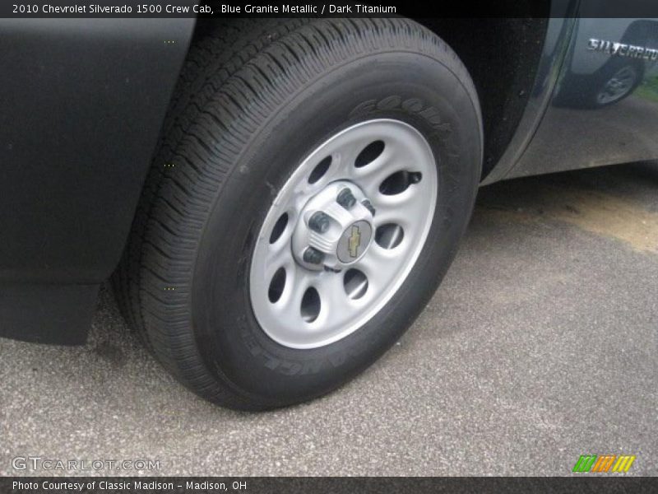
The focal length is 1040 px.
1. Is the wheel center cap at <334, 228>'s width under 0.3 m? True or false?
true
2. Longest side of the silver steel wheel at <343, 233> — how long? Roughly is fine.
It's about 0.5 m long.
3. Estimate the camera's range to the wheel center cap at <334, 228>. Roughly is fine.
It's roughly 1.9 m from the lens.
